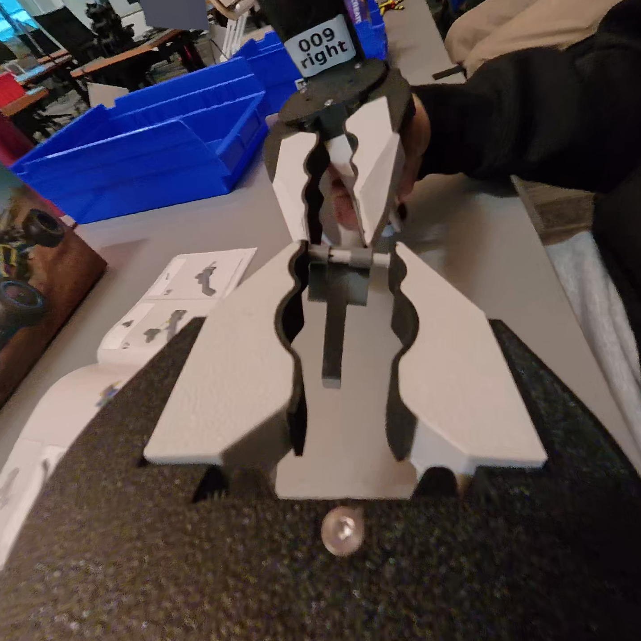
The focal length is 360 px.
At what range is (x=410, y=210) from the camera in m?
0.314

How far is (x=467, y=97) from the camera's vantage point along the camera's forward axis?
0.258m

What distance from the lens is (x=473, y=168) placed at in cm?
28.5

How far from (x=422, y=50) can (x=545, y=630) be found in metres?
0.831

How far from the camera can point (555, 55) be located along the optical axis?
249 millimetres

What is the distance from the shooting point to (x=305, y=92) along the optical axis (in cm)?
22.8

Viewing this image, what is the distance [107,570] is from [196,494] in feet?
0.045

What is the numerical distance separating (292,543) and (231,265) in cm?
32.4

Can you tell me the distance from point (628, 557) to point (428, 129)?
0.869 ft

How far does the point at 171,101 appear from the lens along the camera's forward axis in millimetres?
557

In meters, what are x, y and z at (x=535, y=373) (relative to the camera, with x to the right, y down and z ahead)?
(0.048, 0.011, 0.078)

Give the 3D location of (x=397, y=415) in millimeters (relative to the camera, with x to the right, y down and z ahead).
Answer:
(17, 20, 77)

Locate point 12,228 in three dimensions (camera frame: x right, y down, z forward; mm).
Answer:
(-279, -87, 344)

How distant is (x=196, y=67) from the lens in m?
3.349

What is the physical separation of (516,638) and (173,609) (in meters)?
0.040

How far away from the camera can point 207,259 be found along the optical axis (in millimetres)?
376

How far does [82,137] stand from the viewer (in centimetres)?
56.1

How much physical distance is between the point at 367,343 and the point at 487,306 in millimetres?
82
